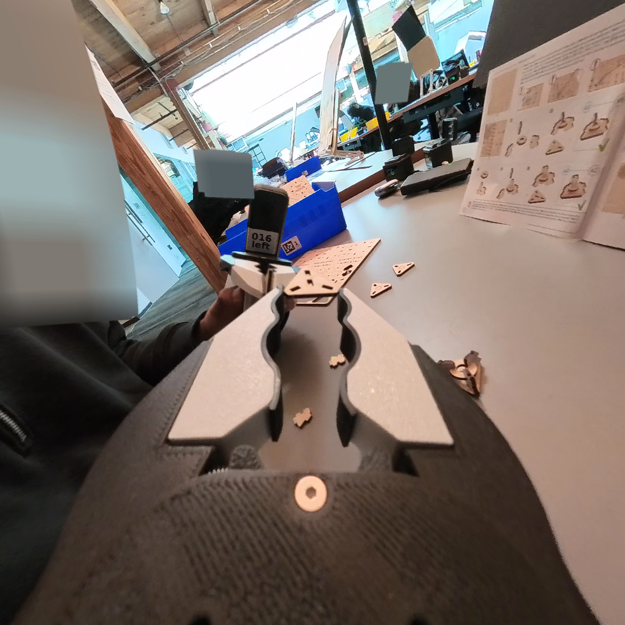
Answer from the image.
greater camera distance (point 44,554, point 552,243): Point 552,243.
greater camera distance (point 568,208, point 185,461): Point 568,208.
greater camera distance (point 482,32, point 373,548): Point 482,32.
